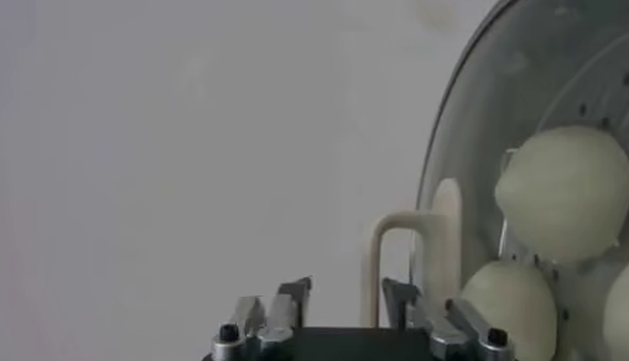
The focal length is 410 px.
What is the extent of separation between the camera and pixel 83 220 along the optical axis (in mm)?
547

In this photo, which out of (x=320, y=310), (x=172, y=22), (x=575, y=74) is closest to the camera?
(x=575, y=74)

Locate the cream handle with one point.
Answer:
(443, 240)

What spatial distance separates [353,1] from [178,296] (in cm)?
46.2

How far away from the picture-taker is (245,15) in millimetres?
570

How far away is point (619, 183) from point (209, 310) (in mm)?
473

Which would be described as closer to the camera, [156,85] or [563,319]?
[563,319]

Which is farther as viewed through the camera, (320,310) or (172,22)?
(172,22)

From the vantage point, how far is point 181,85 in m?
0.566

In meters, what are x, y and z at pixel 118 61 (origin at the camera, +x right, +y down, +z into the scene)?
(-0.266, -0.162, 0.570)

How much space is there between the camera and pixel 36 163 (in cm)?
55.4

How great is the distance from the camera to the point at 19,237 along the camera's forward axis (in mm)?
544

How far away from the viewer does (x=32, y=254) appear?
54.1 centimetres

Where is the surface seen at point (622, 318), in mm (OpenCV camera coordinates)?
(116, 52, 145)

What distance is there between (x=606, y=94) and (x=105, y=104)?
0.564 metres

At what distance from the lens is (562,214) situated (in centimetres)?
20.6

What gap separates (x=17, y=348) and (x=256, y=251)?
323 millimetres

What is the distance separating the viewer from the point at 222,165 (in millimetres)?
555
